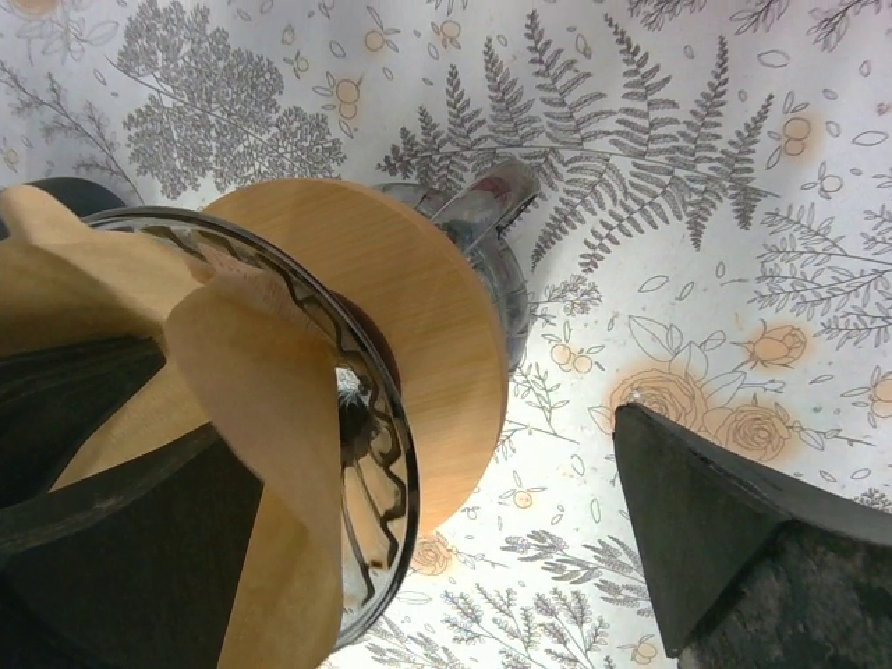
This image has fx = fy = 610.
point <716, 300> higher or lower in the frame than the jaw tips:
Higher.
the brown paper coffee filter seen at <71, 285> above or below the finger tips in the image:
Above.
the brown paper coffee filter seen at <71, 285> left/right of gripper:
Left.
